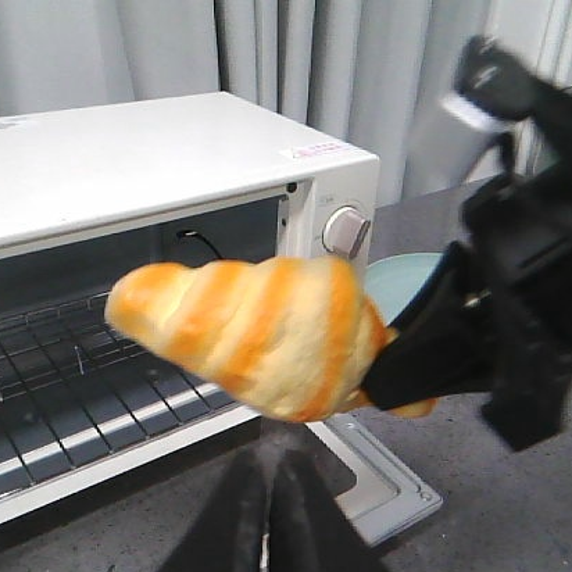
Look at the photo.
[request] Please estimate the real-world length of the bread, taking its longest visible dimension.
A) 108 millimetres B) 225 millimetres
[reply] A
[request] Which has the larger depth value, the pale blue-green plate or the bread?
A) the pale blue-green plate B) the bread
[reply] A
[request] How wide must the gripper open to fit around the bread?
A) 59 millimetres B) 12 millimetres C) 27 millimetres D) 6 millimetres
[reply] A
